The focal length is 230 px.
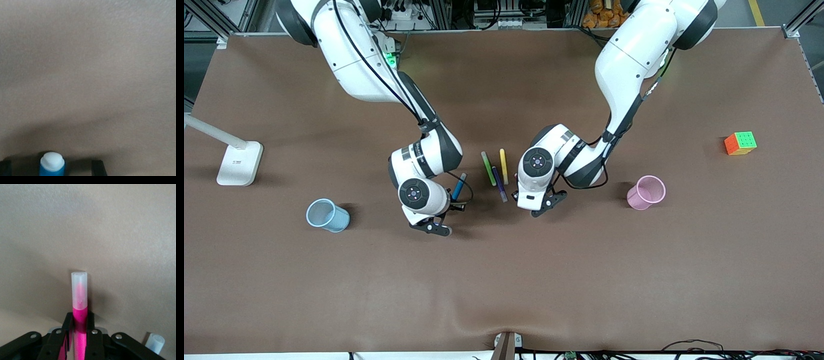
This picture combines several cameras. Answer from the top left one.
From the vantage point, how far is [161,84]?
0.469 ft

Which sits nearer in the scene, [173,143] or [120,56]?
[120,56]

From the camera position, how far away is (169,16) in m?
0.131

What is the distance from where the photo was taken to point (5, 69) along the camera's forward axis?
5.15 inches

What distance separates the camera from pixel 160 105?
14.7 cm

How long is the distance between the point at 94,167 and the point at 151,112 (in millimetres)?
48

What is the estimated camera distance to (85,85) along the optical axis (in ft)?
0.456

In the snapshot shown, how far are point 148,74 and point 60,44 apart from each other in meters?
0.054

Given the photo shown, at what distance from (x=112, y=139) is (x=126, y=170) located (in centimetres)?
2.6

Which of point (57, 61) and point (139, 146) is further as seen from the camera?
point (139, 146)

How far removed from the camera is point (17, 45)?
0.127 metres

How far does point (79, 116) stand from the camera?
0.145 metres

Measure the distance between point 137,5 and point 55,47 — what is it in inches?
1.94

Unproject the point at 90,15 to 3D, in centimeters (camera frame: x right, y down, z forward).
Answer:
(0.1, -3.9, 12.6)

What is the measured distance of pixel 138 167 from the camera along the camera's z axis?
0.161 meters

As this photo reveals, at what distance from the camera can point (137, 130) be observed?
0.498ft

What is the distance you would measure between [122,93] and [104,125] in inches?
0.91

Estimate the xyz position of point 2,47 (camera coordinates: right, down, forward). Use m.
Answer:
(-0.048, -0.023, 0.127)

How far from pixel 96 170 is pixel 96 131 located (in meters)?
0.024

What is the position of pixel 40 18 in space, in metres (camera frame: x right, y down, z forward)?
(-0.026, -0.038, 0.124)

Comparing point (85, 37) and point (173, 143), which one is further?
point (173, 143)
